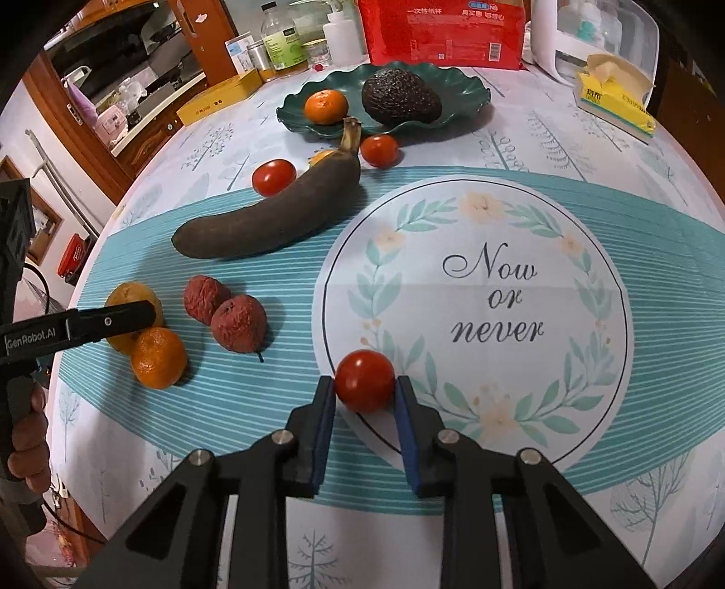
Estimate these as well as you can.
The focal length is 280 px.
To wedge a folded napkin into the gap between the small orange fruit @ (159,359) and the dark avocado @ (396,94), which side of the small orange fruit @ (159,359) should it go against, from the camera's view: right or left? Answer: right
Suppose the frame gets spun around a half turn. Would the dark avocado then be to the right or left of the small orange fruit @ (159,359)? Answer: left
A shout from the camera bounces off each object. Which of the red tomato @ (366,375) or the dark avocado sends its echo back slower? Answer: the dark avocado
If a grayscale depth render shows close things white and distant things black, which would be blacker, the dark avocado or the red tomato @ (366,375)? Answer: the dark avocado
